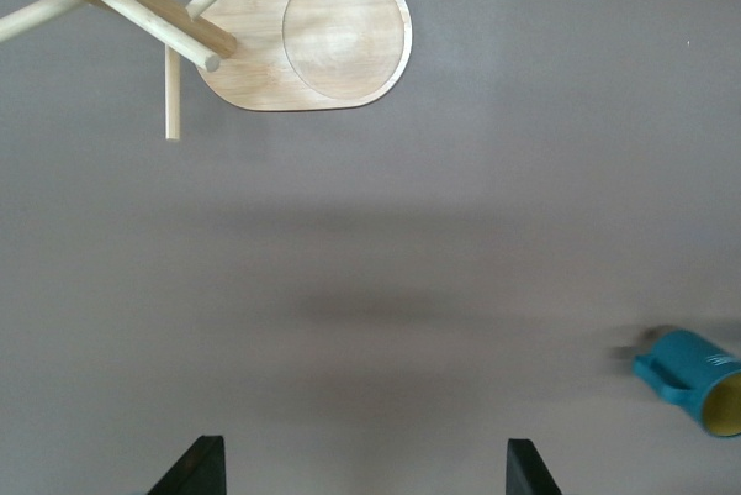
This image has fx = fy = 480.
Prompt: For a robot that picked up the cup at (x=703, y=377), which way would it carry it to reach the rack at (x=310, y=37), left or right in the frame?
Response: left

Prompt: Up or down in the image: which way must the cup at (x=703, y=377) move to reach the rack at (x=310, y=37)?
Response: up

